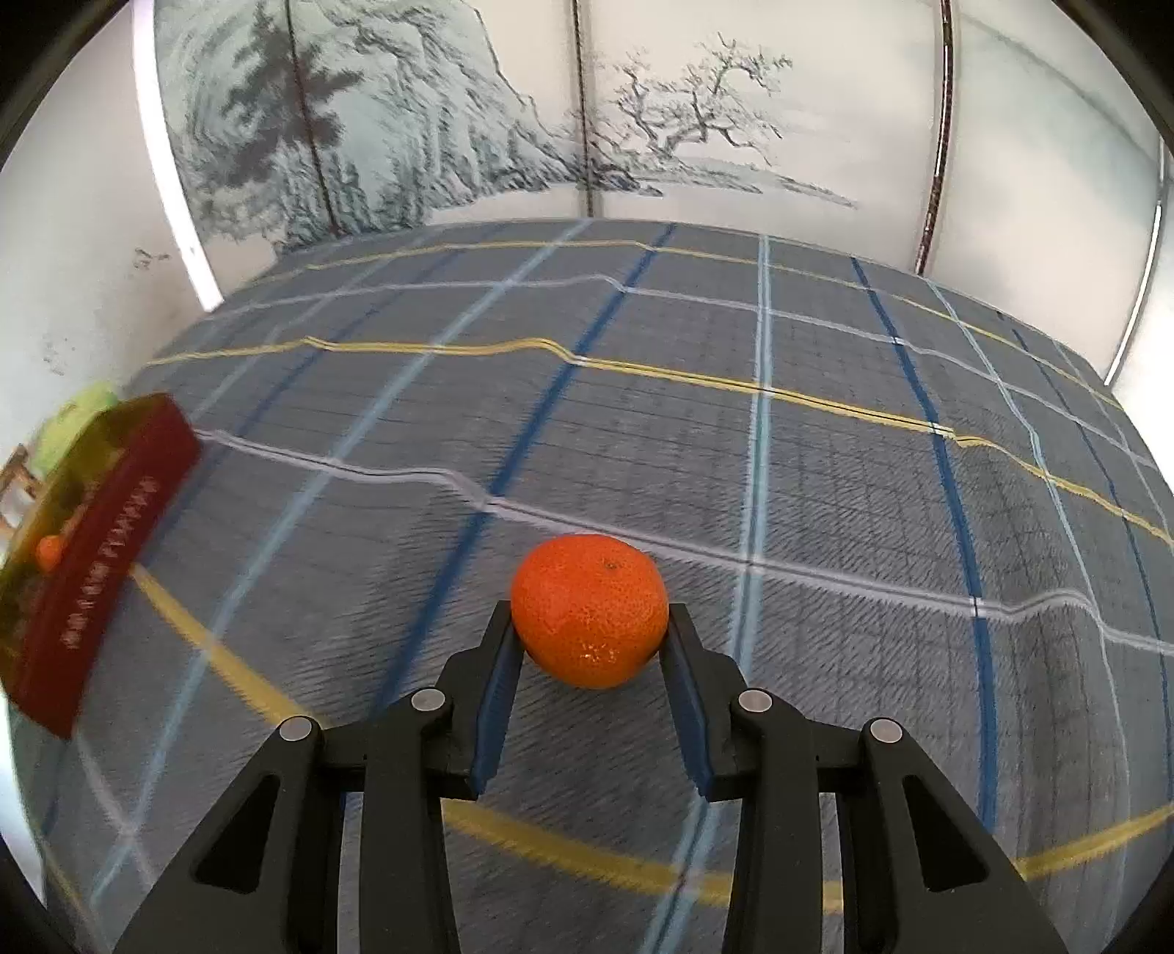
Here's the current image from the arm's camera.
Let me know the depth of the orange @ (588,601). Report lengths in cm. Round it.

Looks like 10 cm.

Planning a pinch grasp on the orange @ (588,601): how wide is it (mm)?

My estimate is 38 mm.

